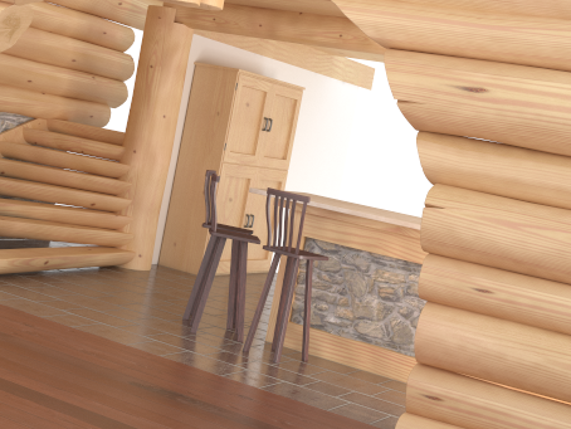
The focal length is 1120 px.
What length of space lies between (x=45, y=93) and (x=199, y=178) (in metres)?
2.01

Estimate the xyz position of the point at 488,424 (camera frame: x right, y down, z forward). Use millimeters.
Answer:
(1231, 1278, 7194)

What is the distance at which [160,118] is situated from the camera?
12198mm

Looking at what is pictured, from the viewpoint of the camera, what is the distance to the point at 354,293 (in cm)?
941

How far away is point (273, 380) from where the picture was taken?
8226mm

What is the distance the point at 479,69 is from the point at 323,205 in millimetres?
2432

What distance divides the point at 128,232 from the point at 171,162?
112 cm

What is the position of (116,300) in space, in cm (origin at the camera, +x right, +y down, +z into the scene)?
(-154, 78, 1014)

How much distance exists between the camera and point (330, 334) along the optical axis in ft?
31.0

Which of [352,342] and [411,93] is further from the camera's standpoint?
[352,342]

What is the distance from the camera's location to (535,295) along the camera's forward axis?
23.2 ft

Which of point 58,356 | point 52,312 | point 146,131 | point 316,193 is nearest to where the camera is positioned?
point 58,356

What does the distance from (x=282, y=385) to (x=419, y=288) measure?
4.49 ft

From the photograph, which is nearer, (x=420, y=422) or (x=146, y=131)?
(x=420, y=422)

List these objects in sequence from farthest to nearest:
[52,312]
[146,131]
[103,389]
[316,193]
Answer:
1. [316,193]
2. [146,131]
3. [52,312]
4. [103,389]

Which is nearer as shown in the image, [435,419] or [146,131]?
[435,419]

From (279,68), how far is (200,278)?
564 cm

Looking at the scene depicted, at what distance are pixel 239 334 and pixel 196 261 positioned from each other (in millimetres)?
3524

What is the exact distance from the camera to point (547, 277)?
7154 millimetres

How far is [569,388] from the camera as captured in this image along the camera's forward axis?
697cm

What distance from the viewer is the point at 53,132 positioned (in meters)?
12.5

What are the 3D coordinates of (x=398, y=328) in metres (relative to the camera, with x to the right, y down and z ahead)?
(0.89, 0.91, 9.24)

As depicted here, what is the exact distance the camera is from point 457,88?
23.7ft
